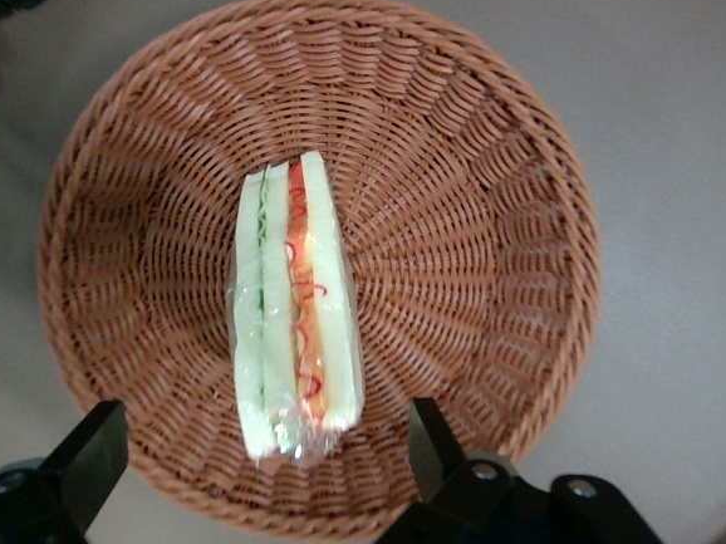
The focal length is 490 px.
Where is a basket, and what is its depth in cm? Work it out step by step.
Position in the image: (467, 192)
Endpoints: (70, 389), (563, 131)
Size in pixels = √((563 - 70)² + (389 - 131)²) = 556 px
Actual size ≈ 29.3 cm
Distance = focal length · actual size / size in pixels = 490 · 29.3 / 556 = 25.8 cm
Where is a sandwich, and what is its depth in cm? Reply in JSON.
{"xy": [297, 313], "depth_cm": 20.9}
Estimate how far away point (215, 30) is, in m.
0.234
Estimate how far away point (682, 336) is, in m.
0.313
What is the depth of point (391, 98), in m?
0.281
